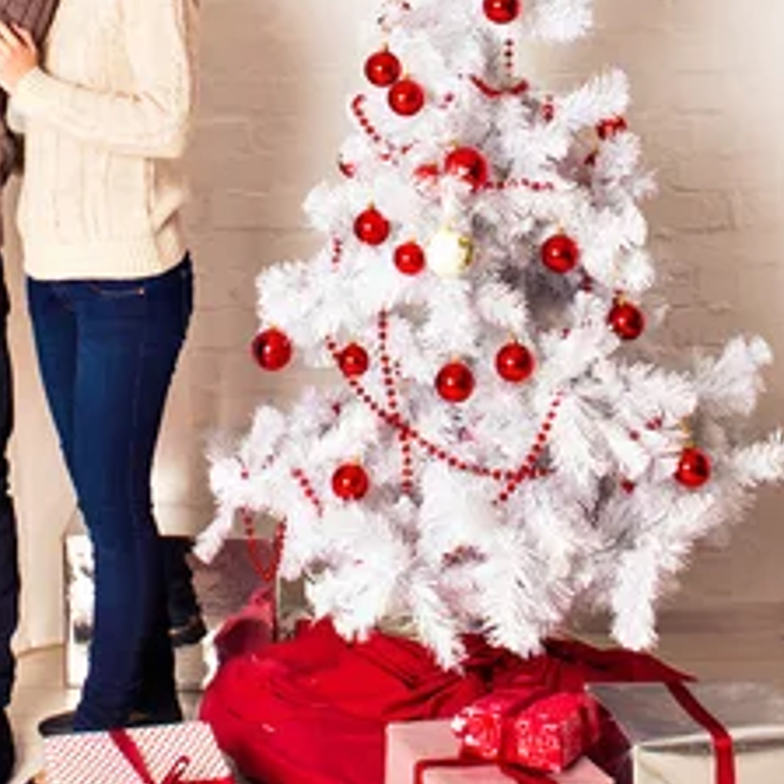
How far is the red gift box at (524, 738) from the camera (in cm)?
231.1
